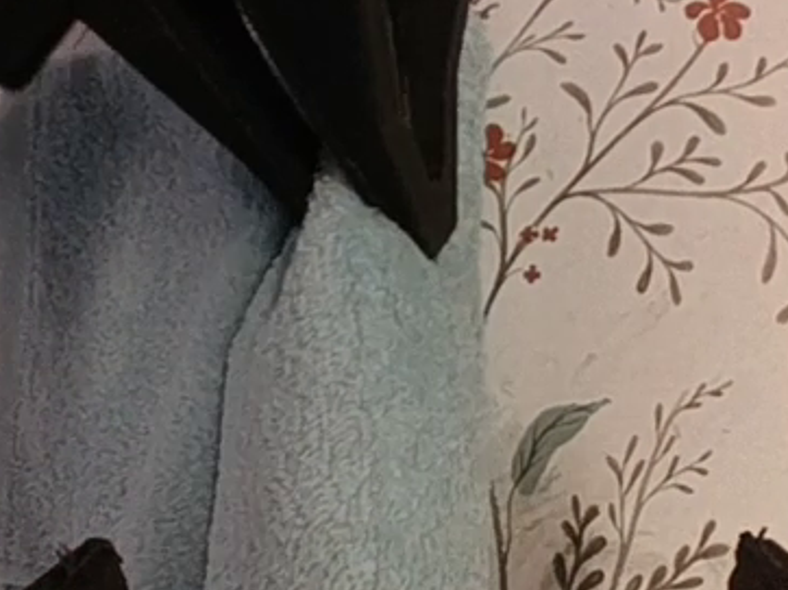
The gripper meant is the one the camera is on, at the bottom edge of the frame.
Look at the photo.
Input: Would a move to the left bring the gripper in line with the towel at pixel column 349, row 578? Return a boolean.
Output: True
